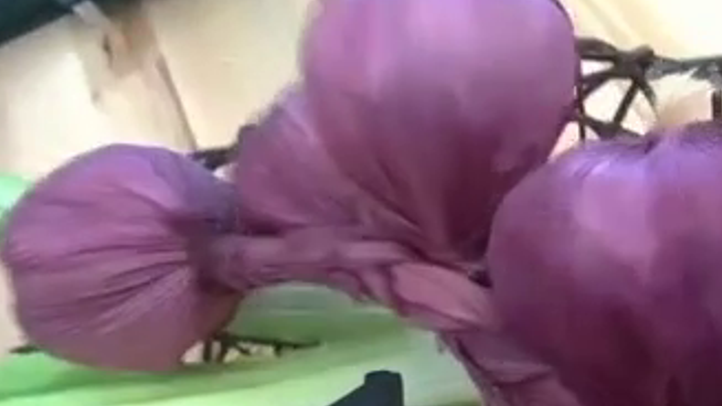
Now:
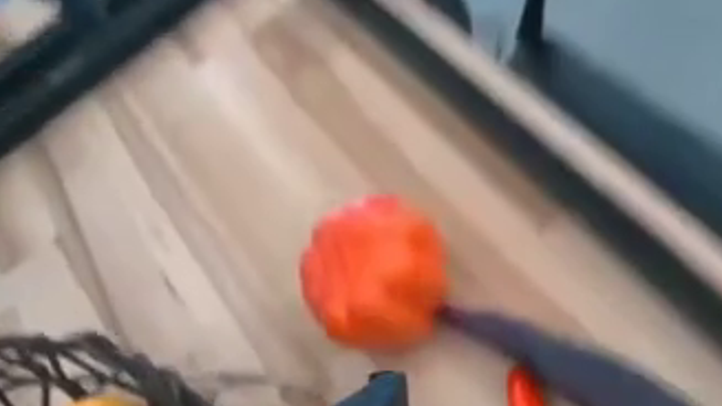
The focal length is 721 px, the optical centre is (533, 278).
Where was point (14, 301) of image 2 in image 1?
hidden
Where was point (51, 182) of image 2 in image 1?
out of view
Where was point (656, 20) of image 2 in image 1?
out of view
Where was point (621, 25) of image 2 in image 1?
out of view
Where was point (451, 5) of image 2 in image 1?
out of view
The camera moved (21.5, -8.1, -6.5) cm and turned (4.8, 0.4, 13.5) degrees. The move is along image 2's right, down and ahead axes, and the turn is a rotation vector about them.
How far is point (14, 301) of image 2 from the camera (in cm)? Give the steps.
Same point in image 1: hidden, so can't triangulate
Depth by eye: about 47.3 cm
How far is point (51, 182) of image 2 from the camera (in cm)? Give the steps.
Same point in image 1: out of view, so can't triangulate
Depth by eye: about 51.8 cm
